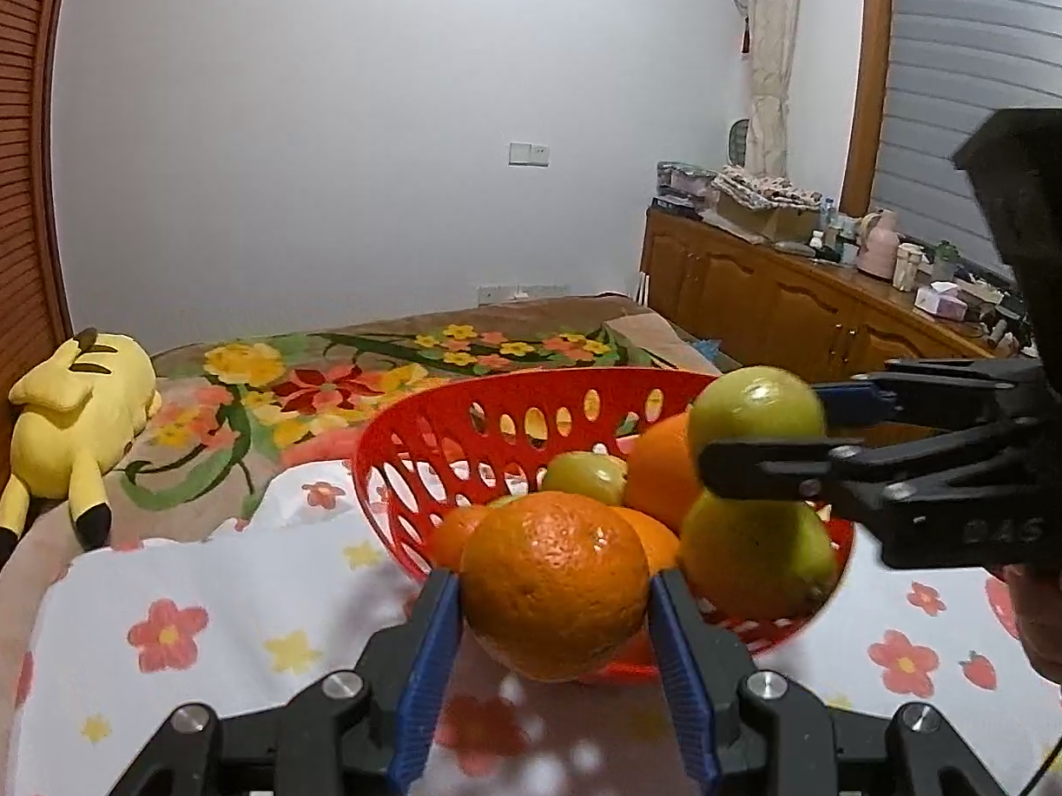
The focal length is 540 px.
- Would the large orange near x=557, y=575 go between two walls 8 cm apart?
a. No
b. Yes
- b
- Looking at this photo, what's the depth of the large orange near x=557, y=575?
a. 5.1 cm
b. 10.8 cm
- b
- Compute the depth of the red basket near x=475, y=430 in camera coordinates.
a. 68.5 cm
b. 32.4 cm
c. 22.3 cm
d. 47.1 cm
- b
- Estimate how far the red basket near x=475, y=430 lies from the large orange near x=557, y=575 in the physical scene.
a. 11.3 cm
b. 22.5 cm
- b
